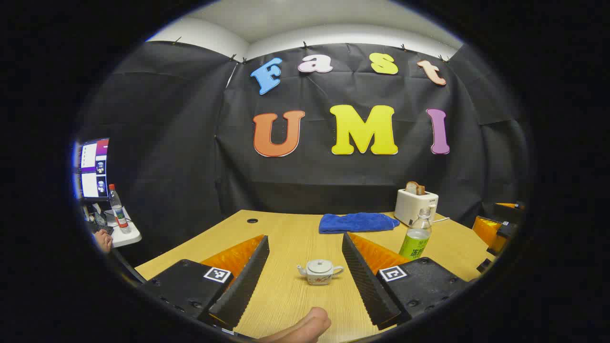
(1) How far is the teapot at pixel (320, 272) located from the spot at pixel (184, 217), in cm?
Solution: 78.3 cm
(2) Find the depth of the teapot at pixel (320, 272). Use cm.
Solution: 23.9 cm
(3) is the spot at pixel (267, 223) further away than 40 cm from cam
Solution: Yes
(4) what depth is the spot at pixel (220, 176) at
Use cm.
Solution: 82.9 cm
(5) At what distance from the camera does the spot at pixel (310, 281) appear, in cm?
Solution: 25.3 cm
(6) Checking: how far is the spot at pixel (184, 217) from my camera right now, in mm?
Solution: 614 mm
